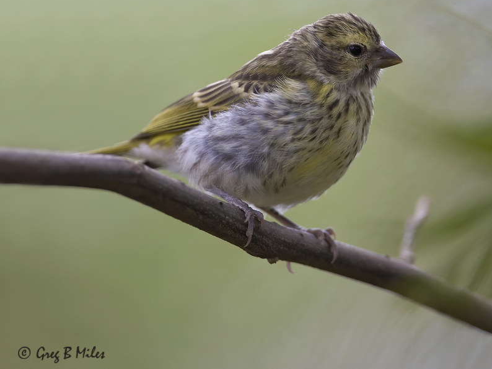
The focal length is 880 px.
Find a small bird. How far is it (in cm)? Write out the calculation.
Pixel: (273, 121)
Endpoints: (93, 152), (395, 53)
Apparent size = √((395 − 93)² + (152 − 53)²) = 318 px
Real size ≈ 11.6 cm
Distance from the camera = focal length × real size / apparent size = 880 × 11.6 / 318 = 32.1 cm
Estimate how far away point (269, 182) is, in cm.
30.8
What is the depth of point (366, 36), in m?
0.338
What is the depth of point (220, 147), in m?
0.317
